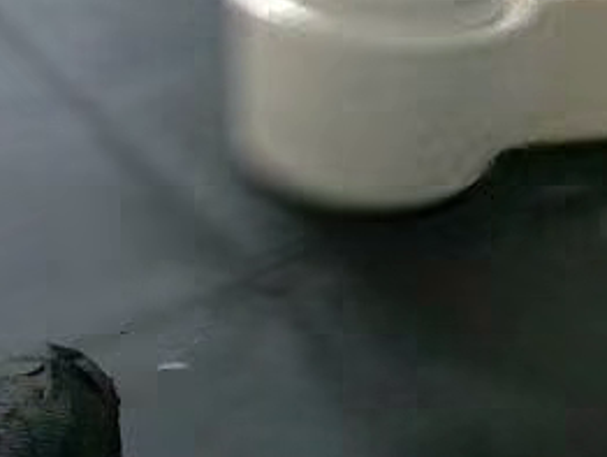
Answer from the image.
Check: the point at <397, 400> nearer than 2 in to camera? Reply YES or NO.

NO

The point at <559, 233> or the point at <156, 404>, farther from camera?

The point at <559, 233>

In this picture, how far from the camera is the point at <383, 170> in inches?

6.9 in

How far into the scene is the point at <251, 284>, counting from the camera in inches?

6.4 in

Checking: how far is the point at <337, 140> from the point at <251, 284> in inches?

1.3 in

